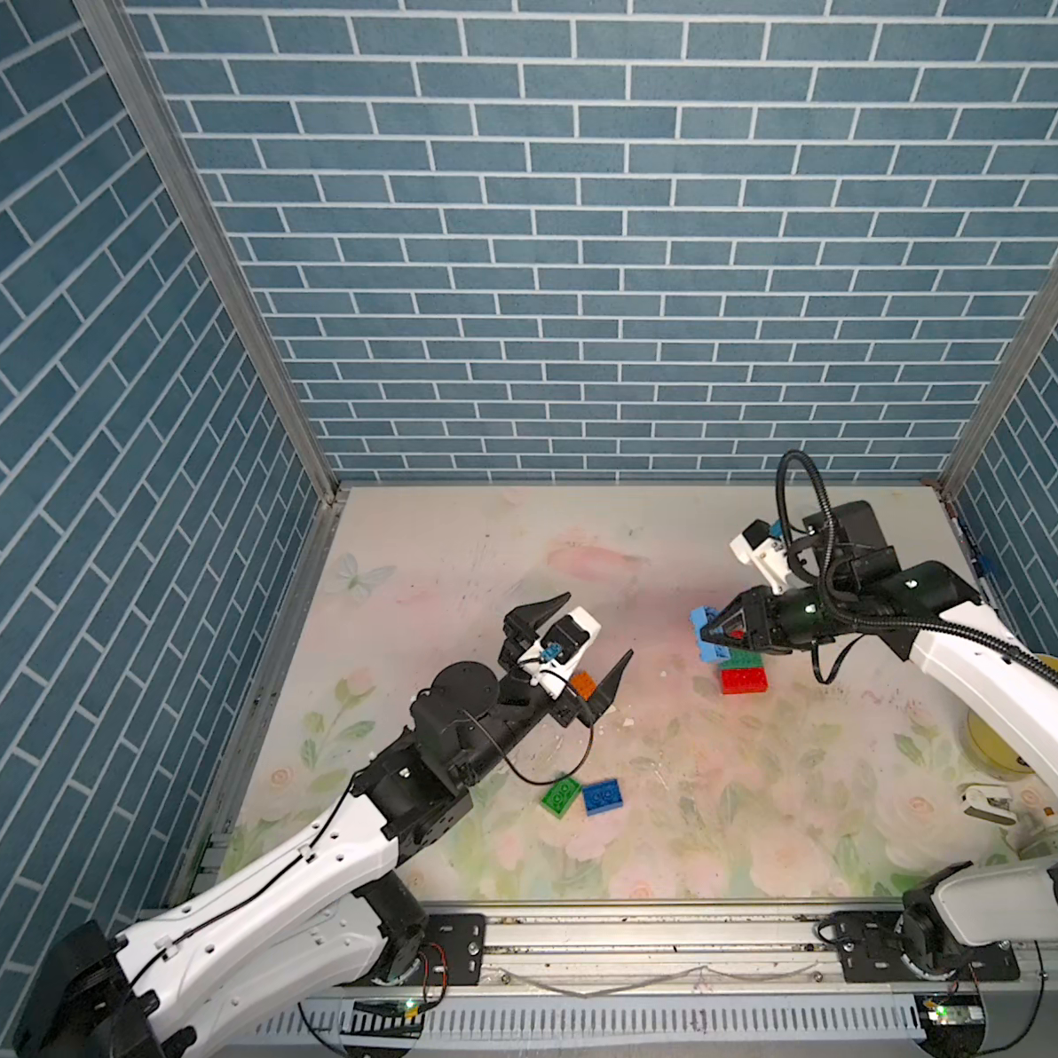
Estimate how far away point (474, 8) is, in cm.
71.4
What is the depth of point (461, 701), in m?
0.540
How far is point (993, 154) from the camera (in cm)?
83.5
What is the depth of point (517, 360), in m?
1.064
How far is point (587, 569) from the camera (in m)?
1.112
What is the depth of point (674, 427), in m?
1.162
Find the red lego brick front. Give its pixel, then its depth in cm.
(734, 680), 93.9 cm
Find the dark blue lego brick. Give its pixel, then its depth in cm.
(599, 798), 85.9 cm
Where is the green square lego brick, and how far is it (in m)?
(562, 793), 0.857 m
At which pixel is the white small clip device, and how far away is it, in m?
(986, 801), 0.848 m
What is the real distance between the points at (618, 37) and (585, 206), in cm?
18.9
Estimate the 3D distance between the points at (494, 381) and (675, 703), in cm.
59.7
